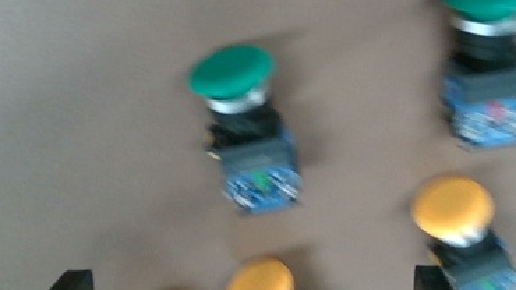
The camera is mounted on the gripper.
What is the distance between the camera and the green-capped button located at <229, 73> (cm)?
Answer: 24.1 cm
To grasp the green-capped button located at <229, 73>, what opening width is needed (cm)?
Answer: 3.7 cm
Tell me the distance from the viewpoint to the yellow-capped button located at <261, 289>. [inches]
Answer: 11.6 in
